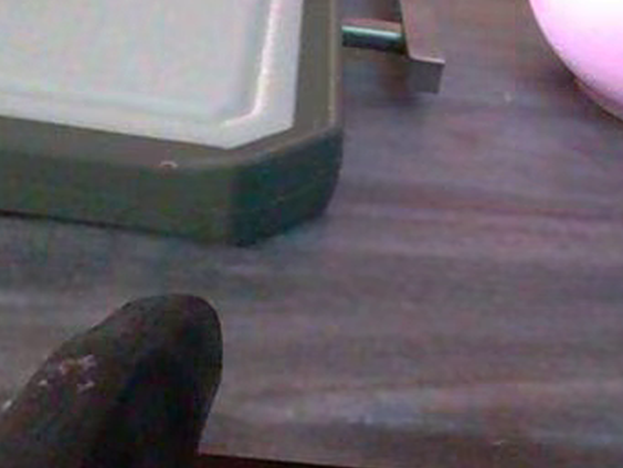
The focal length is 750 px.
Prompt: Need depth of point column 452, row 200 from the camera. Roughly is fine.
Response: 20 centimeters.

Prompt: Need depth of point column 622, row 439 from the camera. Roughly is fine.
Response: 15 centimeters.

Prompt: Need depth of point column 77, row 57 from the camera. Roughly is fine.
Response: 18 centimeters.

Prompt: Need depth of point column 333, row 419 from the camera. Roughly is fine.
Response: 14 centimeters.

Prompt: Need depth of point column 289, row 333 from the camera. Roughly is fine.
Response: 15 centimeters.

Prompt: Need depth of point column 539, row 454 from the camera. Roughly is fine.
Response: 14 centimeters.

